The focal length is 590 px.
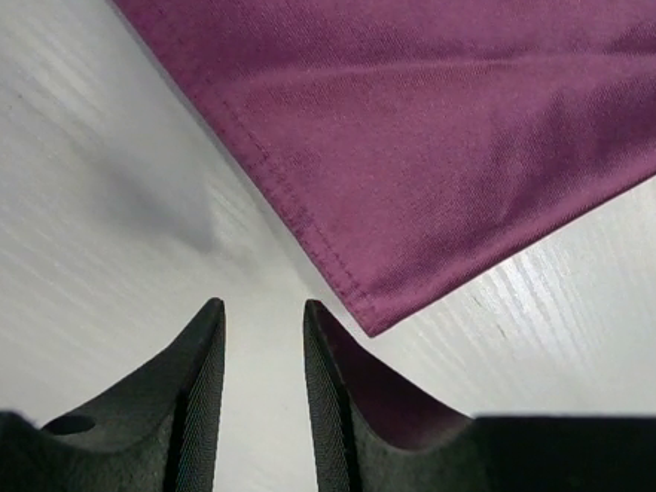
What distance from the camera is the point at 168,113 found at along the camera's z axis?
0.441 ft

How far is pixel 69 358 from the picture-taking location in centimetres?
16.9

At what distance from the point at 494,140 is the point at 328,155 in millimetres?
45

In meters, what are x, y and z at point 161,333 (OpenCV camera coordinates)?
(-0.050, 0.026, 0.172)

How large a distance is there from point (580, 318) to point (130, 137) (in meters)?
0.163

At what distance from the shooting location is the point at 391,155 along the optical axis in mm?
153

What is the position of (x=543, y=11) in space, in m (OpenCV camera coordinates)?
(0.050, -0.055, 0.141)

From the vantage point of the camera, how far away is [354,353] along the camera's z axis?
10.9 centimetres

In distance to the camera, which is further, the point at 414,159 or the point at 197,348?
the point at 414,159

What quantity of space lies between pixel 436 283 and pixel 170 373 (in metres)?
0.104

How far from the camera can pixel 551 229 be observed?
7.14 inches

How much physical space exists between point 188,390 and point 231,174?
0.072 metres

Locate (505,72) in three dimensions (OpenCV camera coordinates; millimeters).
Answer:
(43, -43, 147)

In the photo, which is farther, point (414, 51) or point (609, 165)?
point (609, 165)

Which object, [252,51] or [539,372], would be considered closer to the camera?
[252,51]

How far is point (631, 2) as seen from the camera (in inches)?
5.70

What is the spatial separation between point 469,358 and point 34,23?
0.554 ft

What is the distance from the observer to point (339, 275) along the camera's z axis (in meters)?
0.169

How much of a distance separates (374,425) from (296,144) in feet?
0.281

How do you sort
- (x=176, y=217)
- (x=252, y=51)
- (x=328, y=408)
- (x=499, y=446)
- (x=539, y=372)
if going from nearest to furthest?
(x=499, y=446) → (x=328, y=408) → (x=252, y=51) → (x=176, y=217) → (x=539, y=372)

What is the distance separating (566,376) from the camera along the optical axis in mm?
230

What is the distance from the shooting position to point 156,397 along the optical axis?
0.084 m

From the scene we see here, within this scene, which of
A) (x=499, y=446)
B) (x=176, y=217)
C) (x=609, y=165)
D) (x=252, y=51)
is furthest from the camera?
(x=609, y=165)
